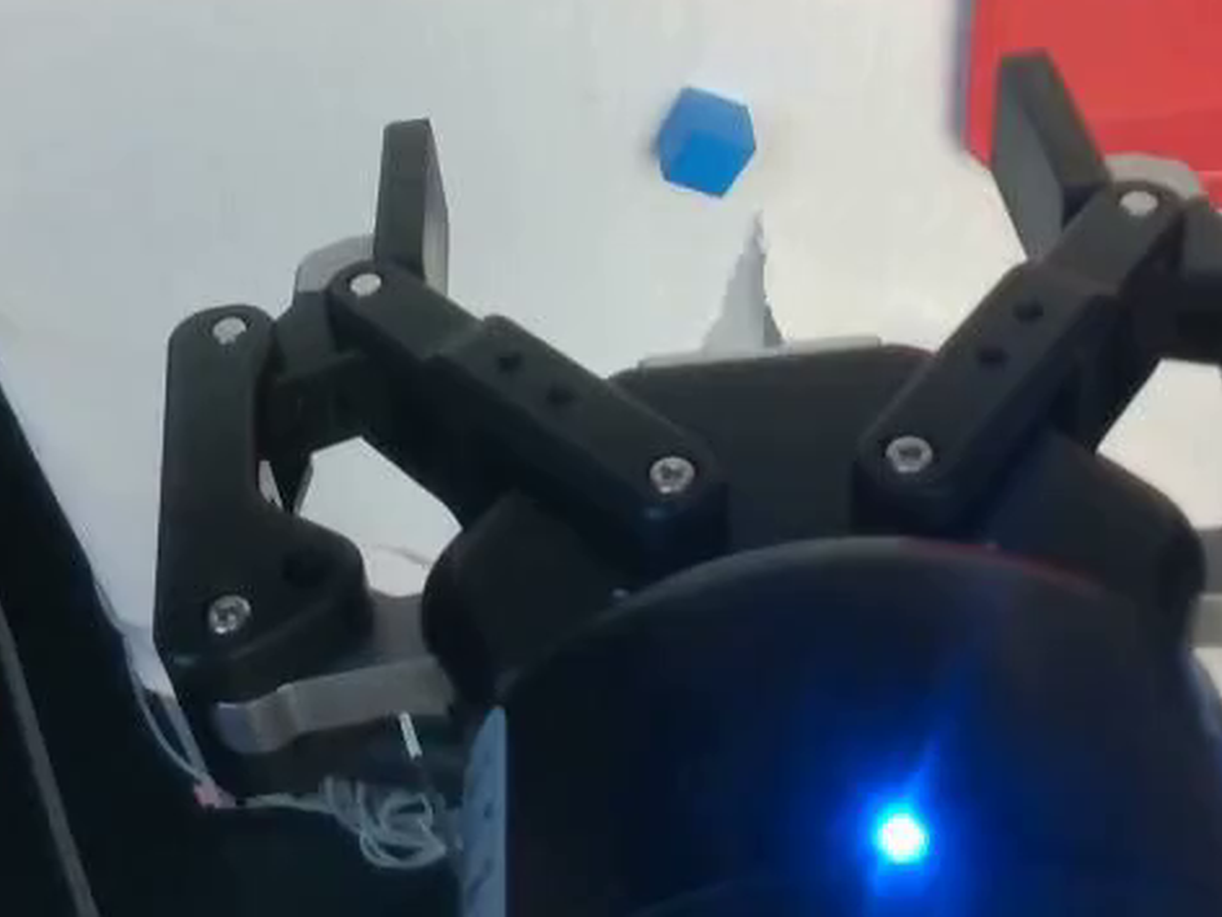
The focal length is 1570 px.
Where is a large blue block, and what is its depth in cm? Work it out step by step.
Pixel: (705, 141)
Edge pixels: (692, 186), (720, 100)
Span in the image = sqrt((720 - 692)**2 + (186 - 100)**2) = 90 px
True span ~ 3.7 cm
Distance from the camera = focal length * true span / span in the image = 1570 * 3.7 / 90 = 64.5 cm
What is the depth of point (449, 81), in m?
0.648
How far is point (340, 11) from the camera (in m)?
0.625
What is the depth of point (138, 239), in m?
0.718
